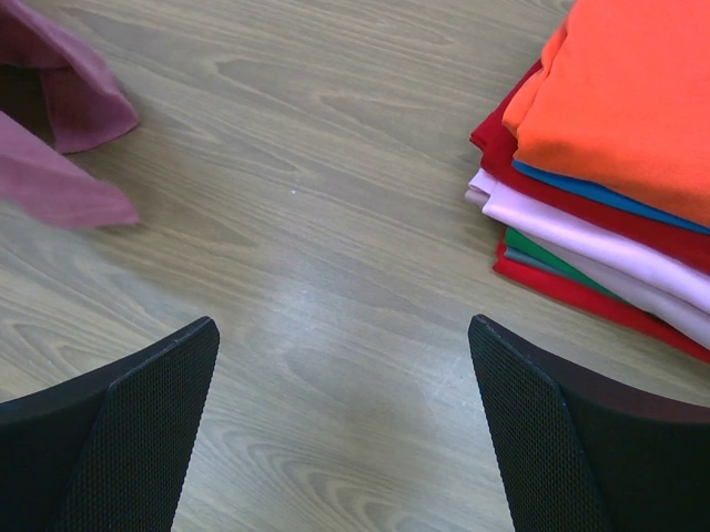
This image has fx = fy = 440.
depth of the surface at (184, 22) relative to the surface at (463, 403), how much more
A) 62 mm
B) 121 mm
B
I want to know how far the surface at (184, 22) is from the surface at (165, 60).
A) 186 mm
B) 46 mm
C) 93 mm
B
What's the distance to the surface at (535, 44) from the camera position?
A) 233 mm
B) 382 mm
B
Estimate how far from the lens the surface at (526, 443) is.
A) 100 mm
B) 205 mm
A
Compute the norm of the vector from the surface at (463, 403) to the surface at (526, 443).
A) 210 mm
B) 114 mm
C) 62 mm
A
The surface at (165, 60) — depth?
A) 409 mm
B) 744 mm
A
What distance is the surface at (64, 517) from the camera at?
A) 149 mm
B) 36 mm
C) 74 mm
C
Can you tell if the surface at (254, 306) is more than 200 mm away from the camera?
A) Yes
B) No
A
